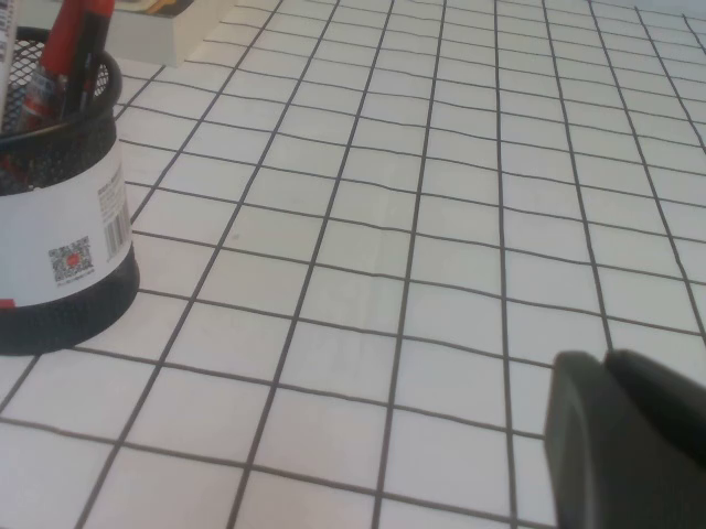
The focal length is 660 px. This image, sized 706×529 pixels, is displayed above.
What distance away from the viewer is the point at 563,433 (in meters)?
0.111

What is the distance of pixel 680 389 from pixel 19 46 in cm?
26.5

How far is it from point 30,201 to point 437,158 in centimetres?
25.5

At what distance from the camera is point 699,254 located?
36.7 centimetres

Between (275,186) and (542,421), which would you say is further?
(275,186)

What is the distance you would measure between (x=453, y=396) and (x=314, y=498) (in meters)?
0.074

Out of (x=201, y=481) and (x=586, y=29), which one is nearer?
(x=201, y=481)

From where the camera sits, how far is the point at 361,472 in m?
0.243

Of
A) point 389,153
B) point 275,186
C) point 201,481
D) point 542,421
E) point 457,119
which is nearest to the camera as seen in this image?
point 201,481

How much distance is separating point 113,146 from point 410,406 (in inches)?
5.98

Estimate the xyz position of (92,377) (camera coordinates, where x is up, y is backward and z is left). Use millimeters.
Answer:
(-42, -264, 99)

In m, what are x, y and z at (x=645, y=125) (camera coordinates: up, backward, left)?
(0.105, -0.479, -0.215)

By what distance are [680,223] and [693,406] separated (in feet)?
1.086

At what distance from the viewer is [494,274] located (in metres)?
0.334

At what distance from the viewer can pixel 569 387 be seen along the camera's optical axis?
0.107m

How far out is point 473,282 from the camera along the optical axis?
0.328 metres

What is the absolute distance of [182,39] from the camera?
1.551 feet

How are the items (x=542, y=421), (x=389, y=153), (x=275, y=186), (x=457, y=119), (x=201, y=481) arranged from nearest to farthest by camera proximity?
(x=201, y=481)
(x=542, y=421)
(x=275, y=186)
(x=389, y=153)
(x=457, y=119)

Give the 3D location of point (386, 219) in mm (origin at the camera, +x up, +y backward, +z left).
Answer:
(29, -362, -23)

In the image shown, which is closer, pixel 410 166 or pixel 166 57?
pixel 410 166

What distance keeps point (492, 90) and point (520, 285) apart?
8.65 inches

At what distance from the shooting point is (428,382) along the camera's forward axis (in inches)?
10.92

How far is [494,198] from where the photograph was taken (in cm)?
38.7
